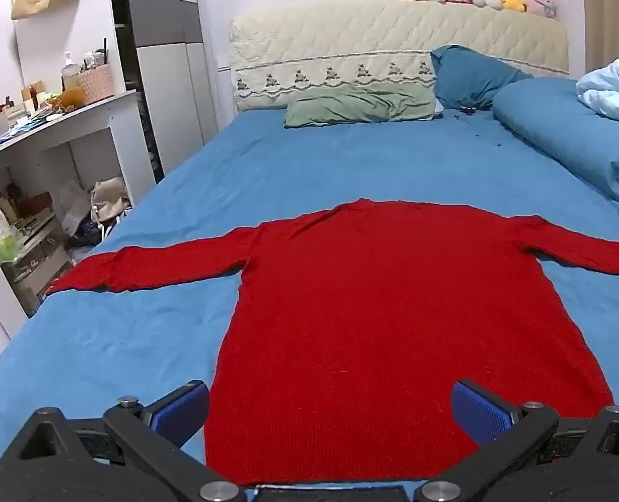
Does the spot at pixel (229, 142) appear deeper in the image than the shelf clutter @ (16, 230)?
yes
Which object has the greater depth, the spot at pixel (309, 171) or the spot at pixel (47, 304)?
the spot at pixel (309, 171)
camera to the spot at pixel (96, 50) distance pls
approximately 1320 millimetres
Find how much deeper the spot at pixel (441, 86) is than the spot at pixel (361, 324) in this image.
approximately 1126 millimetres
